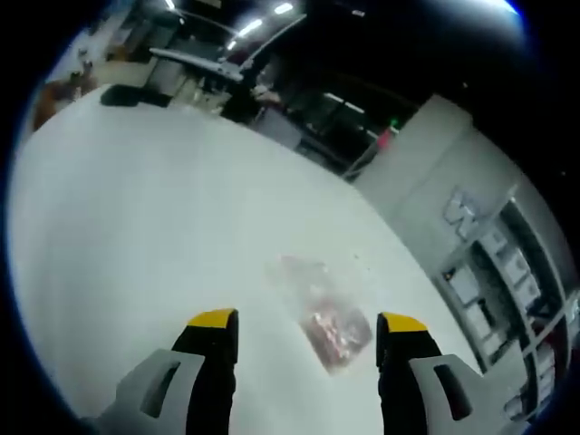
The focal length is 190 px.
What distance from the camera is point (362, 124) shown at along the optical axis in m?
2.861

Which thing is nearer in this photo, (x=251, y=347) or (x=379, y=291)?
(x=251, y=347)

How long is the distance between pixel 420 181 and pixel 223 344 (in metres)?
2.574

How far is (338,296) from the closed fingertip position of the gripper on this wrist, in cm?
11.7

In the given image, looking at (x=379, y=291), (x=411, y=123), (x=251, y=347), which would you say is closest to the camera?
(x=251, y=347)

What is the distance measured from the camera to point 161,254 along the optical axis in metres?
0.122

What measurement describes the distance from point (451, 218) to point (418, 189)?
600 mm

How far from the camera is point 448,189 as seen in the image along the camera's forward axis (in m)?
1.917

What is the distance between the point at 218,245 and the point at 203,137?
25.6 cm

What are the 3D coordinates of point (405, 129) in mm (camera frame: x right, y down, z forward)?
(1456, -1352, 2168)

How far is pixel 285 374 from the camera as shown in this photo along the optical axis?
116 mm

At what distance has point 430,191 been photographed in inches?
81.75

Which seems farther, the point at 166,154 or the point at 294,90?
the point at 294,90

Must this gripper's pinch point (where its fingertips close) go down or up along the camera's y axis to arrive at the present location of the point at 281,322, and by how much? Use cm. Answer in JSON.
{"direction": "down", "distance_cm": 3.0}

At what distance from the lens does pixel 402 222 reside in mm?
2267

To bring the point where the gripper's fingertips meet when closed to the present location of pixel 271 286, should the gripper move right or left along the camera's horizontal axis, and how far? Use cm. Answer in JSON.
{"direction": "left", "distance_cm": 4.1}

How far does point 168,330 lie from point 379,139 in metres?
2.770

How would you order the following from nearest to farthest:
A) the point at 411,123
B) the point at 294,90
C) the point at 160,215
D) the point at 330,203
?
1. the point at 160,215
2. the point at 330,203
3. the point at 411,123
4. the point at 294,90

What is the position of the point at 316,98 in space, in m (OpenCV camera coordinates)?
(0.316, -2.698, 3.428)

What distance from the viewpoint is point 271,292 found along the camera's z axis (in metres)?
0.172

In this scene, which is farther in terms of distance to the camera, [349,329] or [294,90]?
[294,90]

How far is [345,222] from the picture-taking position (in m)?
0.469

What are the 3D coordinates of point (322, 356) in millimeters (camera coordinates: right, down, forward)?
(19, 123, 148)

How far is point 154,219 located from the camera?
0.444 ft

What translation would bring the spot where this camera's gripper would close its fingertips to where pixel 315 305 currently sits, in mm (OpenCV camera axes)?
(4, 32, 68)

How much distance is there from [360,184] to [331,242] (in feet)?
8.077

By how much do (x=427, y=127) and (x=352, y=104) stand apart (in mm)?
1561
